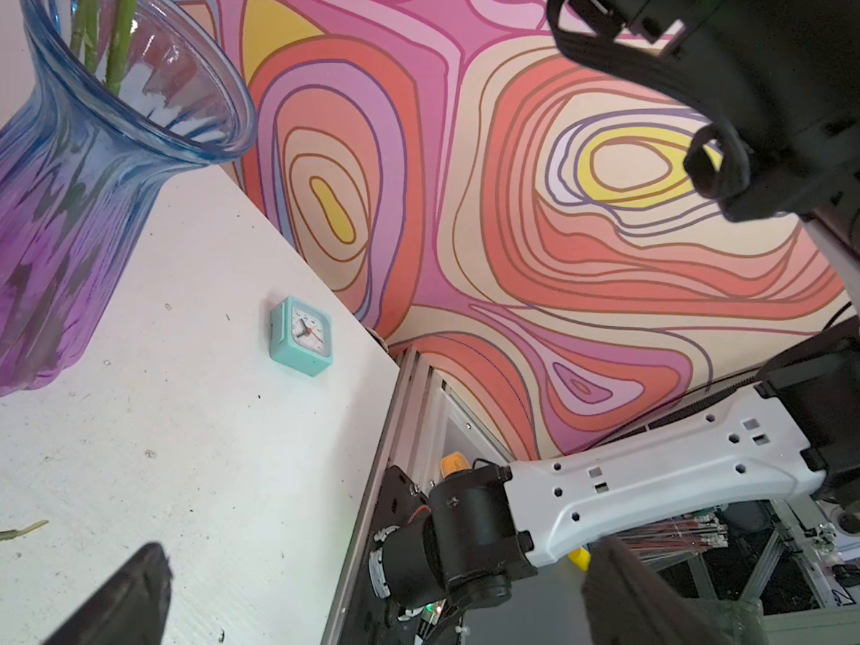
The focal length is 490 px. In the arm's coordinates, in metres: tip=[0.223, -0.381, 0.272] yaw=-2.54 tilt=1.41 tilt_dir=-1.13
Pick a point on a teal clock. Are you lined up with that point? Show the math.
Teal clock: pixel (302, 334)
Spot straight below the gripper: below the image
Error right in the image ≈ 0.128 m
Error up in the image ≈ 0.317 m
Image right, in the arm's axes = (cos(yaw), sin(yaw)) = (cos(-2.54), sin(-2.54)) = (-0.824, -0.566)
Image up, in the arm's axes = (-sin(yaw), cos(yaw)) = (0.566, -0.824)
Move = error right × image right + error up × image up = 0.128 × (-0.824, -0.566) + 0.317 × (0.566, -0.824) = (0.074, -0.334) m
New position = tip + move = (0.223, -0.381) + (0.074, -0.334) = (0.297, -0.715) m
Length of the move = √(0.074² + (-0.334)²) = 0.342 m
Lined up (within 0.02 m)? 0.342 ≥ 0.02, so no
